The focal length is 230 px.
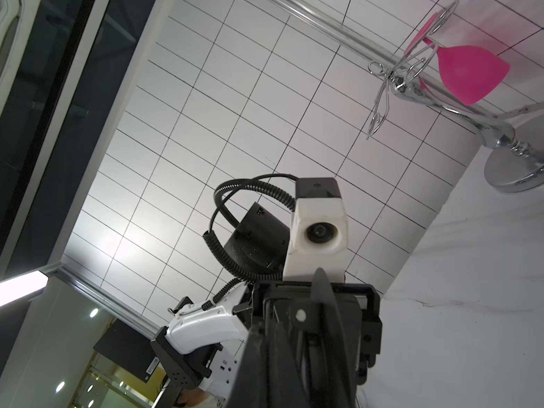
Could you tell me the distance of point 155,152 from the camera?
72.1cm

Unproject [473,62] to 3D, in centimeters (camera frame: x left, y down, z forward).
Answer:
(-38.4, -25.1, 45.0)

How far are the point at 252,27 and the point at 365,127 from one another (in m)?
0.428

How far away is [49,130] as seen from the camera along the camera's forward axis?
1539 mm

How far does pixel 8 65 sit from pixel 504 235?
2234mm

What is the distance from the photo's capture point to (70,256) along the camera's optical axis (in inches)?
30.12

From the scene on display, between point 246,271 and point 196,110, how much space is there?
621 millimetres

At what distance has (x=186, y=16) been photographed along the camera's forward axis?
0.686 m

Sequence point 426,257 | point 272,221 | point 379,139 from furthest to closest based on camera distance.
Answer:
point 379,139 → point 426,257 → point 272,221

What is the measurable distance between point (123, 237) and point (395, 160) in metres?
0.872

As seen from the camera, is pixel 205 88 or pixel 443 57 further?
pixel 205 88

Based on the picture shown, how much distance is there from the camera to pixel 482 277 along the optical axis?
0.418 m

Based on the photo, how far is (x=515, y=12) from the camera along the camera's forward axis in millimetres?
390

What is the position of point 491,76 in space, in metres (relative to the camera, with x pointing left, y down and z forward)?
(-0.410, -0.223, 0.441)

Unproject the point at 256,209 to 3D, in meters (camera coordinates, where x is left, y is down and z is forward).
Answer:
(0.017, 0.005, 0.253)

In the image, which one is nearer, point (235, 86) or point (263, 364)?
point (263, 364)

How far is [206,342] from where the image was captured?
14.26 inches

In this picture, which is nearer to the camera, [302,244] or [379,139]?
[302,244]

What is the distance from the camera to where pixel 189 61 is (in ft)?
2.278

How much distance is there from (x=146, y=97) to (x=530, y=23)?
87.8 centimetres

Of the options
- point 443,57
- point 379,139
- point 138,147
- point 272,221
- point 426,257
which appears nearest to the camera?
point 272,221

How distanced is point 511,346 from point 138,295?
2.911 ft

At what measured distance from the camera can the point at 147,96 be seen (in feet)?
2.331
